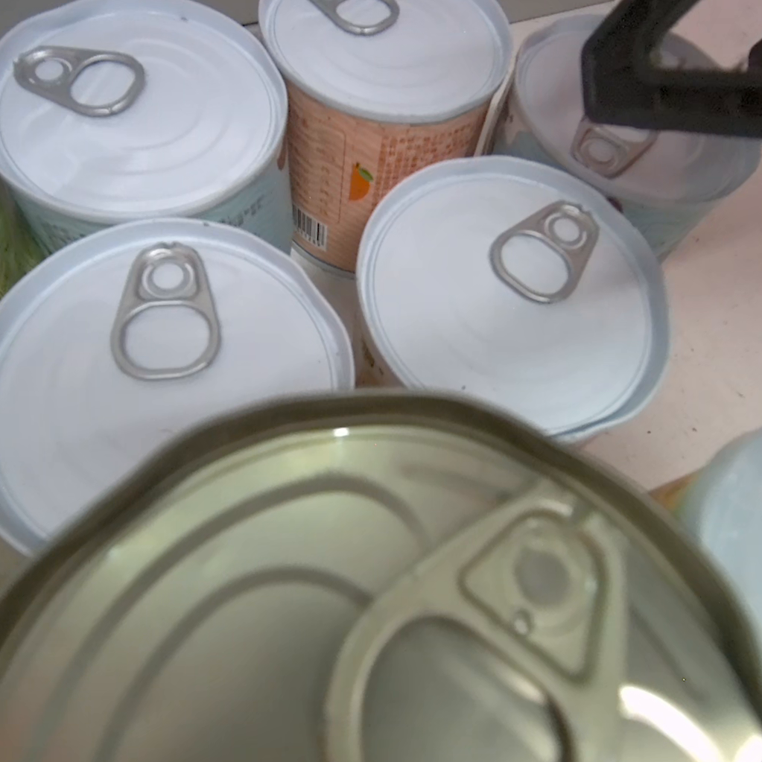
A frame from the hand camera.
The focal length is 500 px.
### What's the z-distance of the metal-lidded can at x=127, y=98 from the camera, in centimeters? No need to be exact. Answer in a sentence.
The range from the camera to the metal-lidded can at x=127, y=98 is 13 centimeters.

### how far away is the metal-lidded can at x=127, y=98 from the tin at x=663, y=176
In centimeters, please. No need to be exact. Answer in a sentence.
Between the tin at x=663, y=176 and the metal-lidded can at x=127, y=98, the distance is 14 centimeters.

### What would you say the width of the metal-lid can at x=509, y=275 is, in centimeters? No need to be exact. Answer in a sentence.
The real-world width of the metal-lid can at x=509, y=275 is close to 8 centimeters.

